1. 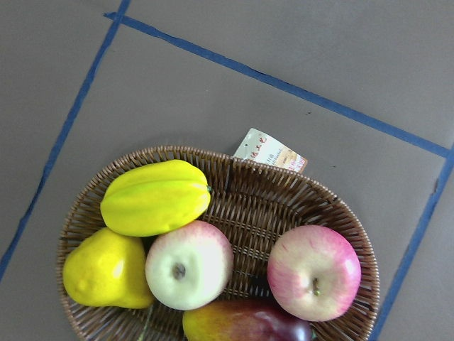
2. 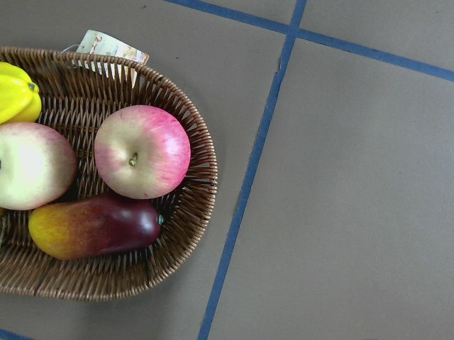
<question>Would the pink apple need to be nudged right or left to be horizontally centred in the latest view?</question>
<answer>right</answer>
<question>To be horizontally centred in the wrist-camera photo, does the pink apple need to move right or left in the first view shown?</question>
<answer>left</answer>
